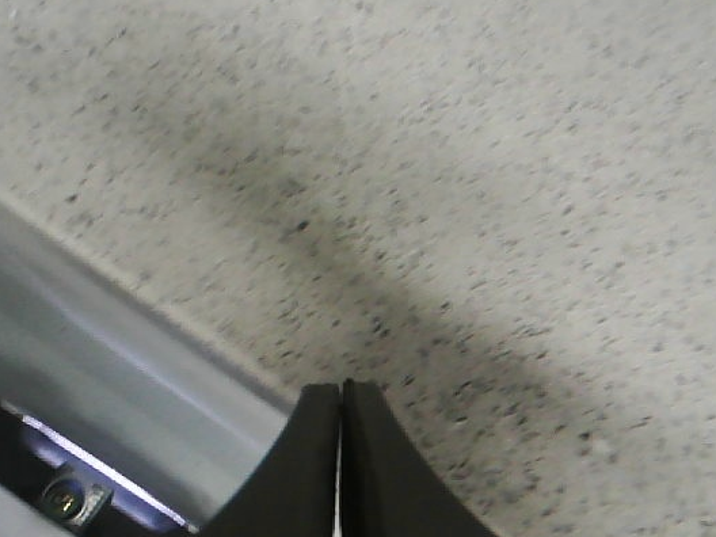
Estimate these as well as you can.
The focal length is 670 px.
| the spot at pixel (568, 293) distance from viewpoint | 20 cm |
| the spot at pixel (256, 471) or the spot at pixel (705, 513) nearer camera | The spot at pixel (256, 471) |
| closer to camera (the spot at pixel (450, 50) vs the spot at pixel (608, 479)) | The spot at pixel (608, 479) |
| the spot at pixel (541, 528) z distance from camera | 17 cm |
